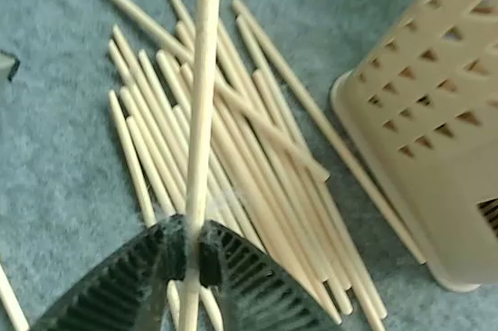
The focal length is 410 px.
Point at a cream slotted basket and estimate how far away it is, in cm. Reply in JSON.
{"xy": [416, 107], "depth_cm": 19.7}
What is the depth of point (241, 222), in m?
0.22
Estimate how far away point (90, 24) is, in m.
0.25
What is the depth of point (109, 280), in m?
0.10
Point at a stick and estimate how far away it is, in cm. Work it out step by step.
Position in the image: (272, 51)
Endpoints: (234, 0), (424, 262)
Apparent size = √((424 − 234)² + (262 − 0)²) = 324 px
Actual size ≈ 19.5 cm
Depth = focal length × actual size / apparent size = 410 × 19.5 / 324 = 24.7 cm
